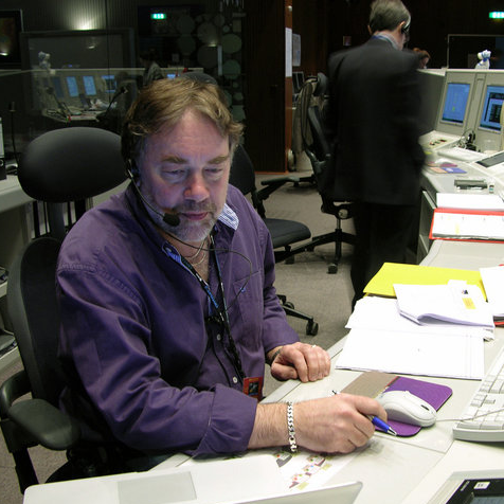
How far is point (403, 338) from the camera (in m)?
1.342
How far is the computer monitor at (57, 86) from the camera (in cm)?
401.2
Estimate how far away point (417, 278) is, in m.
1.722
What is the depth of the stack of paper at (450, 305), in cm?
150.4
